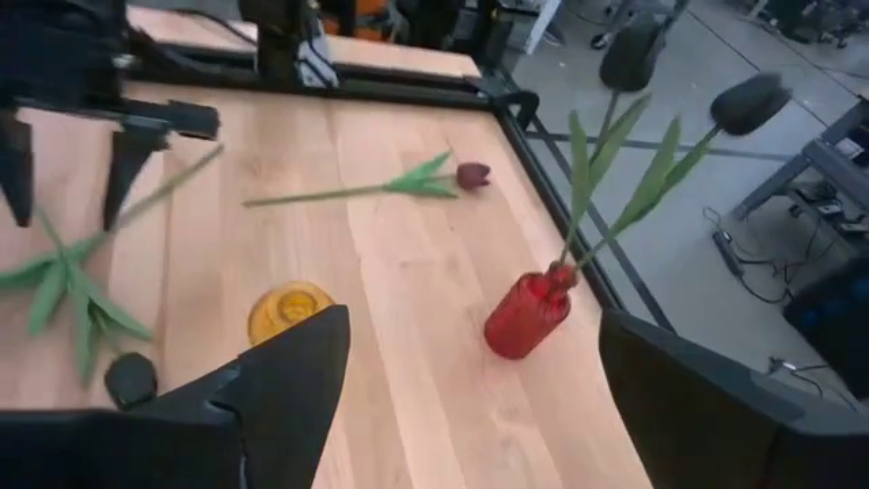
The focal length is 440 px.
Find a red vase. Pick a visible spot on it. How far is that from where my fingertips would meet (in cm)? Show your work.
Where the fingertips would meet: pixel (480, 321), depth: about 10.9 cm
Red vase: pixel (532, 310), depth: about 41.7 cm
Forward = object depth - fingertip depth = 41.7 - 10.9 = 30.8 cm
Right of the fingertips: about 8.0 cm
Down from the fingertips: about 4.2 cm
Distance = sqrt(forward^2 + right^2 + down^2) = sqrt(30.8^2 + 8.0^2 + 4.2^2) = 32.1 cm
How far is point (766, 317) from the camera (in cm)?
206.0
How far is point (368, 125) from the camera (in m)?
0.655
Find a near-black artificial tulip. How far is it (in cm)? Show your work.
Location: (750, 102)
Opposite edges: (737, 84), (763, 122)
Size in pixels = sqrt((763 - 737)^2 + (122 - 84)^2) = 46 px
Physical size: about 3.1 cm
Depth = focal length * physical size / size in pixels = 440 * 3.1 / 46 = 29.7 cm
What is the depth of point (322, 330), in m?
0.087
